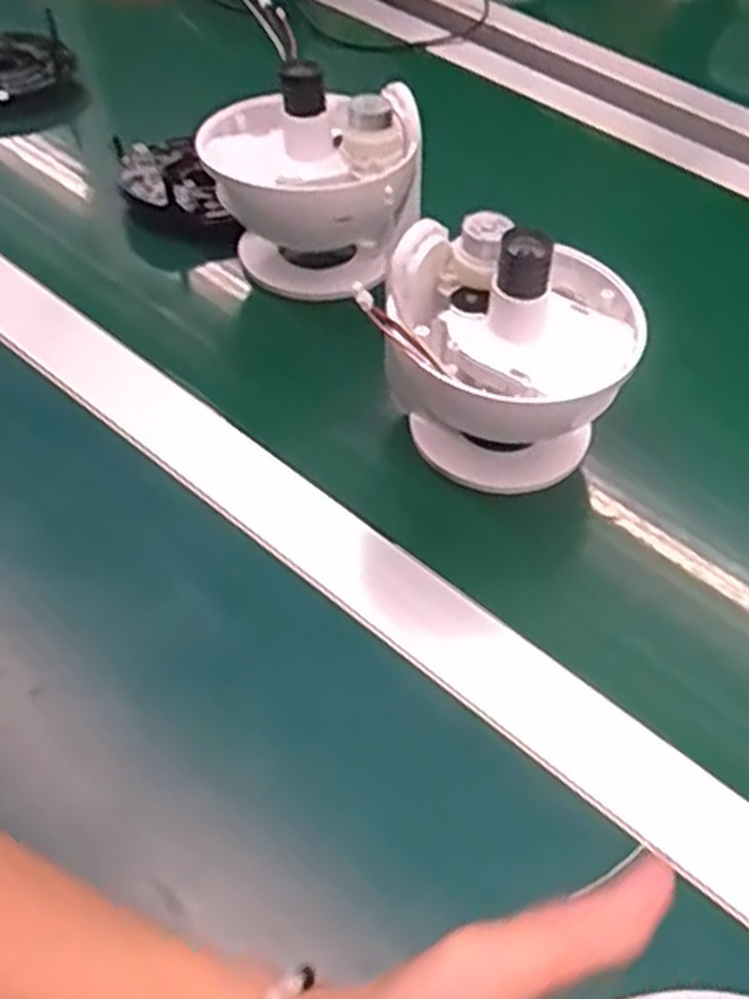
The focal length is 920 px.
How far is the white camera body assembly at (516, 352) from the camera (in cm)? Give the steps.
Endpoints: (352, 287), (593, 426)
Real span ≈ 13.5 cm
Apparent span = √((593 − 352)² + (426 − 287)²) = 278 px
Distance from the camera = focal length × real span ÷ apparent span = 920 × 13.5 ÷ 278 = 44.7 cm
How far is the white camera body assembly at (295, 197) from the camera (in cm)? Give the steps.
Endpoints: (313, 64), (313, 301)
Real span ≈ 13.8 cm
Apparent span = 301 − 64 = 237 px
Distance from the camera = focal length × real span ÷ apparent span = 920 × 13.8 ÷ 237 = 53.6 cm
